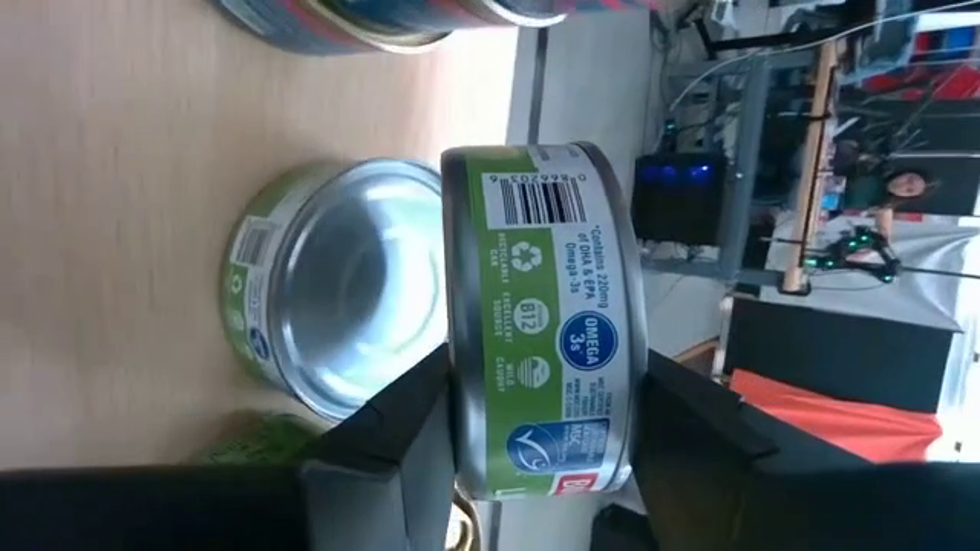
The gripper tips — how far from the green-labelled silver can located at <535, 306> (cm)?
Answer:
2.8 cm in a straight line.
